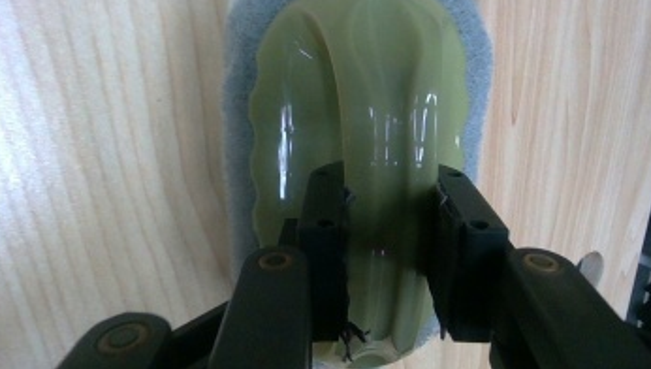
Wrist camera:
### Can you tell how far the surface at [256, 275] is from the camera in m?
0.068 m

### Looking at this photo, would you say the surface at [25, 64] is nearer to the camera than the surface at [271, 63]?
nope

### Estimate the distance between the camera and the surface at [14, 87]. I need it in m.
0.118 m

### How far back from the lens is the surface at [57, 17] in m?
0.118 m

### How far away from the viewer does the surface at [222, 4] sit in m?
0.136 m

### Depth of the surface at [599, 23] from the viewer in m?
0.231 m

